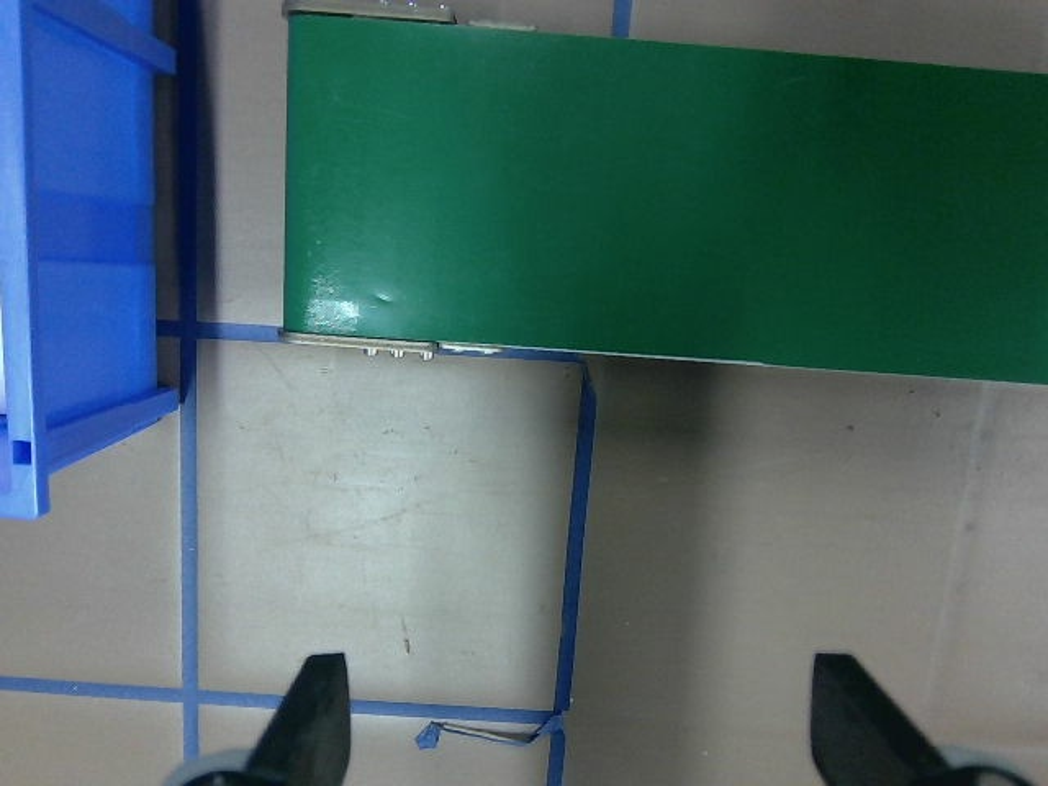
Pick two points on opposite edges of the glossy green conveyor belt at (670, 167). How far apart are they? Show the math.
Real span ≈ 14.9 cm
Edge pixels: (658, 353), (679, 45)
Span in the image = sqrt((679 - 658)^2 + (353 - 45)^2) = 309 px
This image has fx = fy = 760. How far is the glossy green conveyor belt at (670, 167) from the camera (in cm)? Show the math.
Depth = focal length * real span / span in the image = 760 * 14.9 / 309 = 36.6 cm
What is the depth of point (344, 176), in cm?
37.1
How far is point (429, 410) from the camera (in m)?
0.461
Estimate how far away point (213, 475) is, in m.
0.467
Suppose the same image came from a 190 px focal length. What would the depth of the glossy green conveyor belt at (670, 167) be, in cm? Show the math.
Depth = focal length * real span / span in the image = 190 * 14.9 / 309 = 9.2 cm
